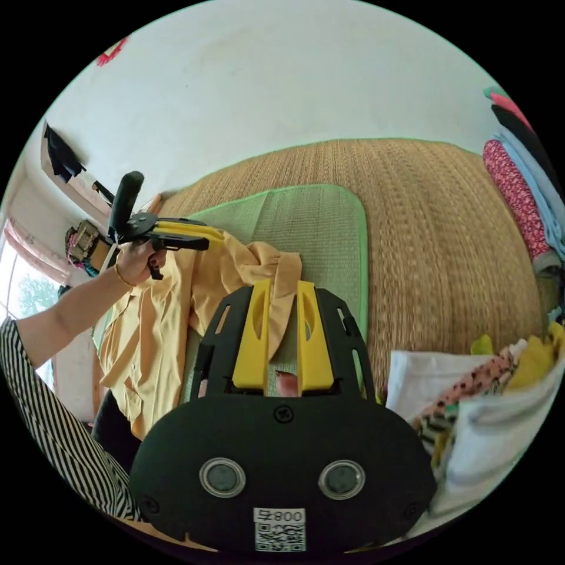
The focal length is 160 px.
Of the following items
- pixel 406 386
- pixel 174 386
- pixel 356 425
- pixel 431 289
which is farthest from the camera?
pixel 174 386

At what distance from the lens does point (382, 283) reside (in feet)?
0.86

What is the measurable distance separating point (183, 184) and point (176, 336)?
110.1cm

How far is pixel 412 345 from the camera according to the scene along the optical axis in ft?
0.67

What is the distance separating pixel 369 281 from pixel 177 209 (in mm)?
1053

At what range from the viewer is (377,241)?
295 mm

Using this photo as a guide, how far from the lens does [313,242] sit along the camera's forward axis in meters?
0.35

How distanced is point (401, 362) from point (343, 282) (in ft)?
0.54

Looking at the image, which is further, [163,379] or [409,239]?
[163,379]

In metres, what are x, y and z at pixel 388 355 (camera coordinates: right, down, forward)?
(0.162, 0.103, 0.215)

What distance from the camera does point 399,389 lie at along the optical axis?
157 millimetres

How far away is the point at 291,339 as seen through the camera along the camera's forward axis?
0.916 feet

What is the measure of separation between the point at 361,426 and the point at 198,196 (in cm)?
99.0

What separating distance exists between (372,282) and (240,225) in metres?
0.39

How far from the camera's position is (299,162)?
511 millimetres

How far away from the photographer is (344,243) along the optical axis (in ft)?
1.03

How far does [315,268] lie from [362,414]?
29.1cm

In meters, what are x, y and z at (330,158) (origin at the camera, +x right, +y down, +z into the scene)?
(0.164, -0.464, 0.465)

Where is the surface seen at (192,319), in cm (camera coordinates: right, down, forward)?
(-23.8, 8.0, 38.6)

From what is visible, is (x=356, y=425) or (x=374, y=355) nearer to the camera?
(x=356, y=425)

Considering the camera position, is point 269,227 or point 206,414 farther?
point 269,227

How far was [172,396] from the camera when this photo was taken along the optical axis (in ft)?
1.05

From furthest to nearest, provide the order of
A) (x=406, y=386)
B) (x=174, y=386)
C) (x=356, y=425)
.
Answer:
(x=174, y=386)
(x=406, y=386)
(x=356, y=425)
